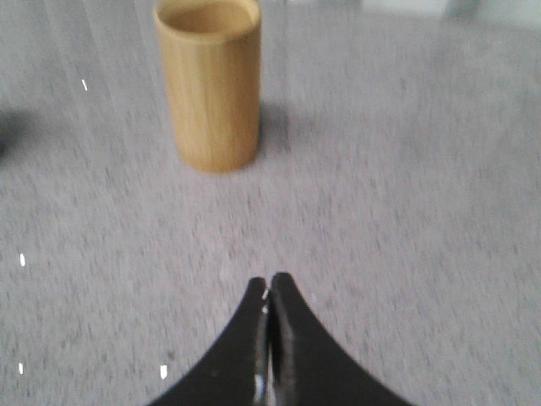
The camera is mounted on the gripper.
Camera distance of the spot at pixel (130, 270) in millimetres?

Around 311 mm

What's the length of the vector from the spot at pixel (336, 390) to the spot at pixel (130, 270) in millimetres?

Around 272 mm

Tell me: the spot at pixel (336, 390) or the spot at pixel (428, 171), which is nearer the camera?

The spot at pixel (336, 390)

What's the camera's distance to the spot at pixel (357, 144) in millimetres?

Around 425 mm

how far away is the spot at pixel (346, 74) from the camera in this shot
In millimetres, please.

Around 516 mm

